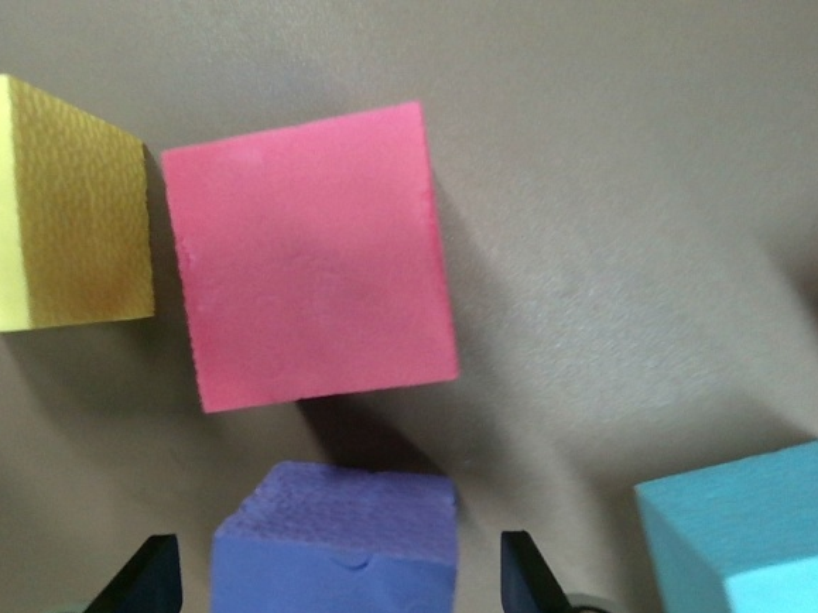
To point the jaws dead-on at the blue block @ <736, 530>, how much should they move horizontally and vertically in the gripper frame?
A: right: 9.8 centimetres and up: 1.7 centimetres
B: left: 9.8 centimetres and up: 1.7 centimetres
A
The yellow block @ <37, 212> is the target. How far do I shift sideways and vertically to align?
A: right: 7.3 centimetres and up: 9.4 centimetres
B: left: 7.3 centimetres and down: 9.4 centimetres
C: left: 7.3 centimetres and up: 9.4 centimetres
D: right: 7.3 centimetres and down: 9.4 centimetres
C
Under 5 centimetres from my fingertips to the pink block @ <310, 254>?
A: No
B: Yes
A
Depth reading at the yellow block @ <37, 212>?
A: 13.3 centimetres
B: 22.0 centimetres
A
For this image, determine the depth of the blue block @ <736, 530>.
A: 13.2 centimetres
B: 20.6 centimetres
A
